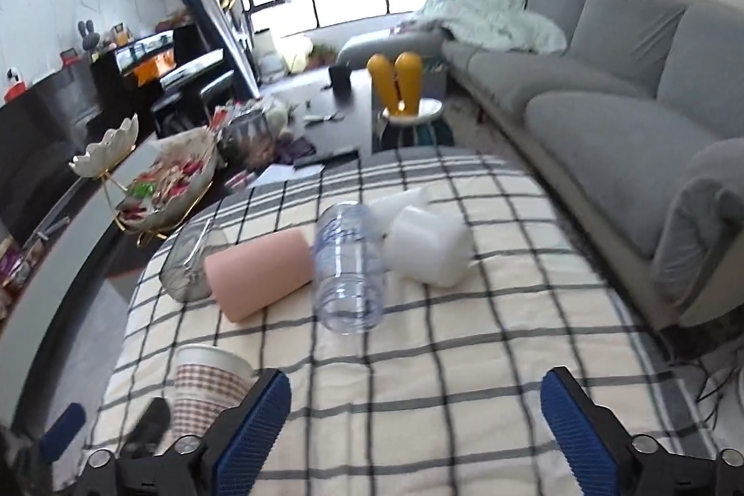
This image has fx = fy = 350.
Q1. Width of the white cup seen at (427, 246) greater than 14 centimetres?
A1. no

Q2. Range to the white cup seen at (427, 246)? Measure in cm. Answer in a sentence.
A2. Looking through the camera, the white cup seen at (427, 246) is about 30.6 centimetres away.

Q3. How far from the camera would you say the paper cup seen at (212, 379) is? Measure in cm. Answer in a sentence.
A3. Looking through the camera, the paper cup seen at (212, 379) is about 22.8 centimetres away.

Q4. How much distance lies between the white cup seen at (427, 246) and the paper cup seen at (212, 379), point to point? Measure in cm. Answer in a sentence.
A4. Measured in 3D, the distance from the white cup seen at (427, 246) to the paper cup seen at (212, 379) is 21.1 centimetres.

